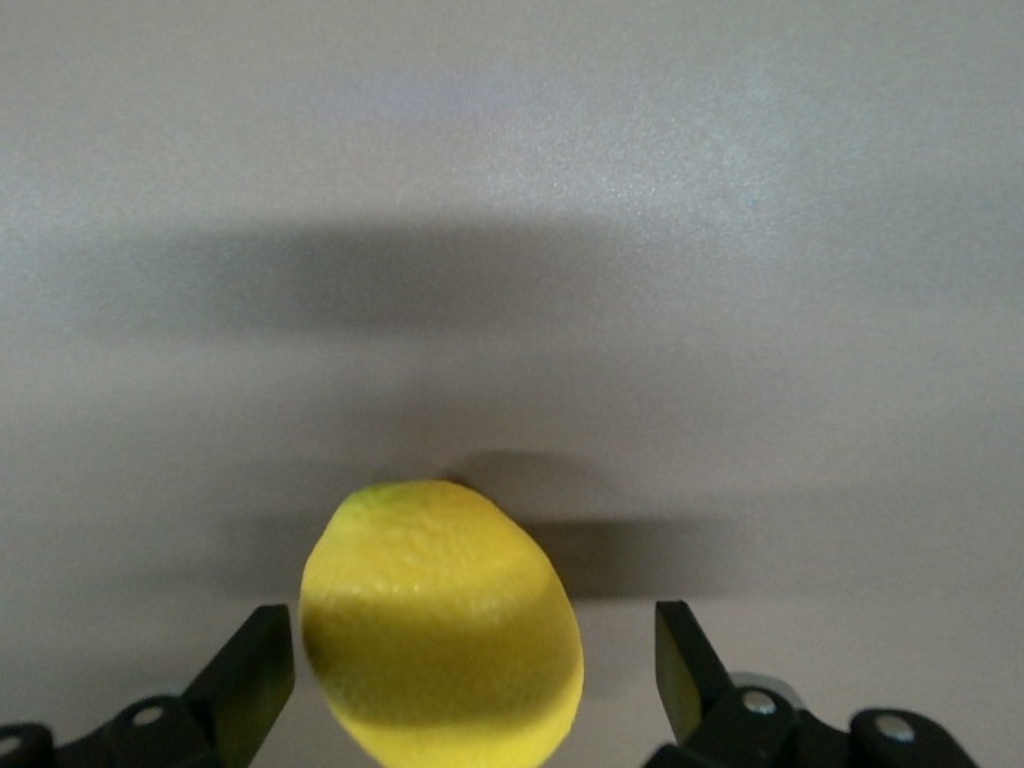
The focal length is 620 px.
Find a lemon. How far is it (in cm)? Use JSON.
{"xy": [442, 631], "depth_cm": 13.4}
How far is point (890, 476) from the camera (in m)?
0.179
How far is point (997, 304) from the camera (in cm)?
16.7
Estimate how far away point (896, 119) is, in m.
0.158
